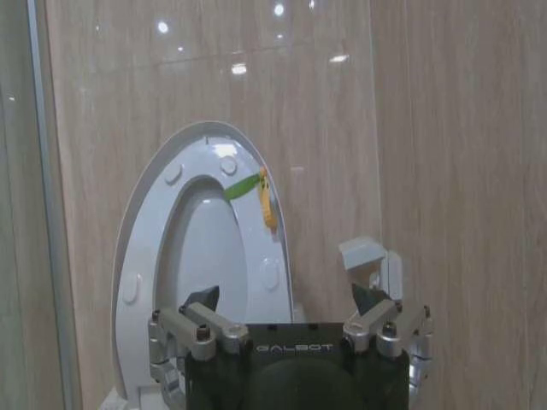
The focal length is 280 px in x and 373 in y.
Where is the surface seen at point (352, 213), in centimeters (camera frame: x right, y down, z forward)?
(24.0, 1.5, 88.9)

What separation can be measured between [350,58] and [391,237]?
1.450 feet

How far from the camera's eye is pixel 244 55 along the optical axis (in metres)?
0.898

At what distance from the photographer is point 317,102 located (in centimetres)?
89.4

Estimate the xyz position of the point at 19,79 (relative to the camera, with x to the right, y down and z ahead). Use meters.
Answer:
(-0.826, -0.305, 0.876)

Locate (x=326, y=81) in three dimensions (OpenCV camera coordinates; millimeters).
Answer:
(155, -305, 891)

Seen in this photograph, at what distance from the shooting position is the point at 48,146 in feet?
2.988

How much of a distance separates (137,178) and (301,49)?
2.067 ft

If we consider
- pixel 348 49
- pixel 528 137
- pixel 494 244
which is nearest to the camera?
pixel 528 137

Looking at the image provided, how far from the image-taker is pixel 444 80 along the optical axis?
19.65 inches

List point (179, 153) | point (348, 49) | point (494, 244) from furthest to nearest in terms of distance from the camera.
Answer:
point (348, 49) > point (179, 153) > point (494, 244)

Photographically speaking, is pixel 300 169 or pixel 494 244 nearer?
pixel 494 244

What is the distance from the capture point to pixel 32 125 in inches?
34.99

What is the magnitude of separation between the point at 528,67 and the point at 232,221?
0.535 metres

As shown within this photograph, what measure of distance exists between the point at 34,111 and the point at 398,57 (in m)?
1.120

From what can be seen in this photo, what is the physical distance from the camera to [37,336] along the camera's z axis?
882 mm

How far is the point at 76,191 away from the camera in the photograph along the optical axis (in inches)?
36.74

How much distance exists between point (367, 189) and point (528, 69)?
1.842ft

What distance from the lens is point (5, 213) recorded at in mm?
803

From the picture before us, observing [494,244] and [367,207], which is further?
[367,207]

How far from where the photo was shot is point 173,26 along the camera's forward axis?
0.905 metres

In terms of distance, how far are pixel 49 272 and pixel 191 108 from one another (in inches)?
24.72
